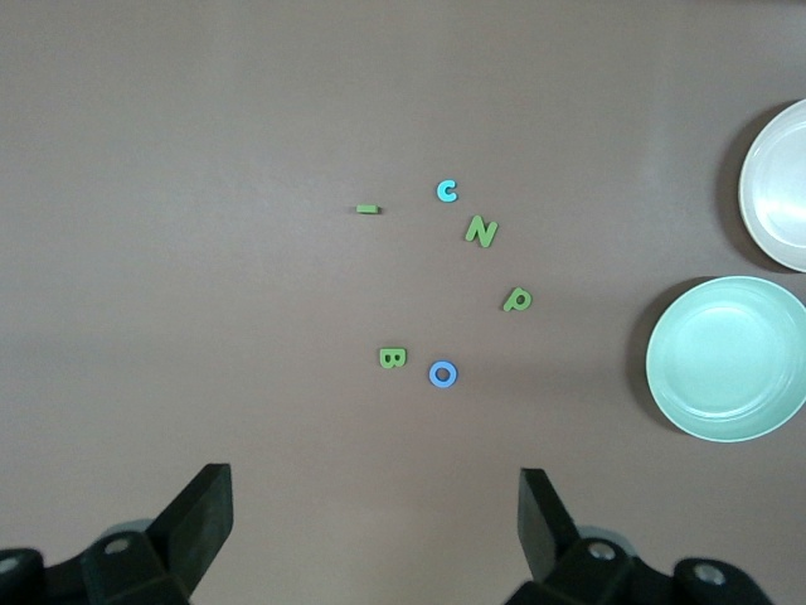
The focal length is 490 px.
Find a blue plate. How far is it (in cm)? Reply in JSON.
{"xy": [726, 353], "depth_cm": 58.3}
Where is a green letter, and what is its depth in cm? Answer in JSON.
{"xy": [485, 233], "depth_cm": 57.9}
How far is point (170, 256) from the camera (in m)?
0.601
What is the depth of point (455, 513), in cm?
62.4
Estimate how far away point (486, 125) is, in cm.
57.0
